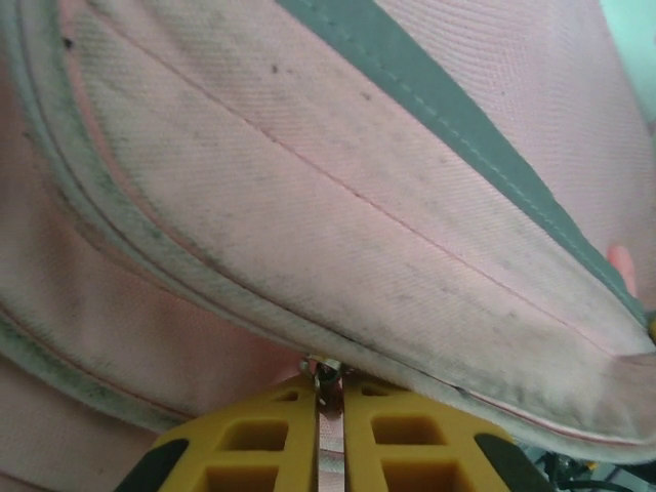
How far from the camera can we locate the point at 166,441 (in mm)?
64

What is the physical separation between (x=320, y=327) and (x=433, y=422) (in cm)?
2.6

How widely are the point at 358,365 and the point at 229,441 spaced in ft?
0.093

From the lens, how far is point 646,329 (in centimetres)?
14.3

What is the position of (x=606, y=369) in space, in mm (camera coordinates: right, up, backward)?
(89, -40, -125)

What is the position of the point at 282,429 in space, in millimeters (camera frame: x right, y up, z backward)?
(-7, -33, -70)

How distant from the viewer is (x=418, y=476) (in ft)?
0.197

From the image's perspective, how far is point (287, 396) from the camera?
0.080m

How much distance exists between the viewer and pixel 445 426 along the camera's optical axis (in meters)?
0.066

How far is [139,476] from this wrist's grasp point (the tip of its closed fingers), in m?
0.047

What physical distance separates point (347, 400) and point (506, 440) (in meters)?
0.028

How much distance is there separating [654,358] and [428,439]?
119 mm

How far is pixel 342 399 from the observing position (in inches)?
3.25

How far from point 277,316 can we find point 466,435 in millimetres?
37

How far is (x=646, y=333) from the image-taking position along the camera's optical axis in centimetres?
14.2

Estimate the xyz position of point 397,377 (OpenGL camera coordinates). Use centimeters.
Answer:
(1.5, -2.8, -8.4)

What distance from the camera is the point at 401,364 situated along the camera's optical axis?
0.276 feet

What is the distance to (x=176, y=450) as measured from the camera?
6.1 centimetres
